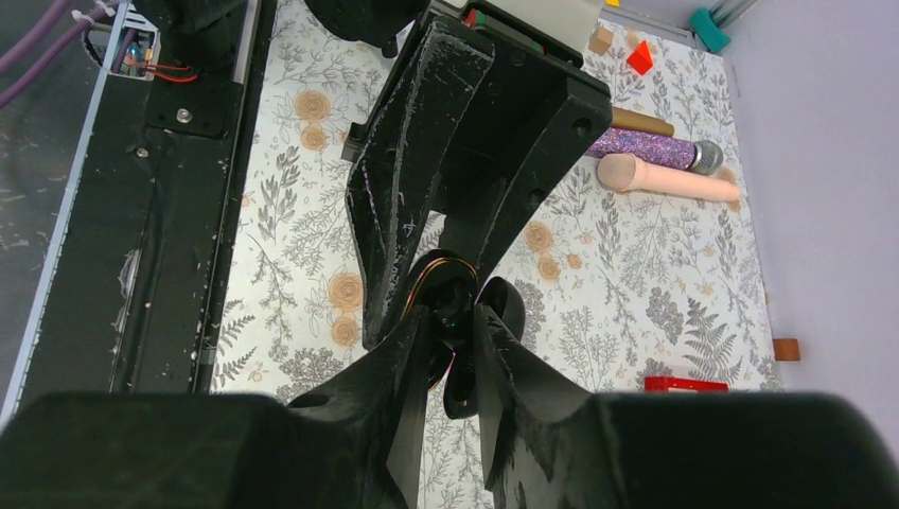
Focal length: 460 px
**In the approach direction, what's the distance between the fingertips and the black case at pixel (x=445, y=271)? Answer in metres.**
about 0.019 m

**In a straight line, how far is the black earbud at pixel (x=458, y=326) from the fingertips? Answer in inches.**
about 0.3 in

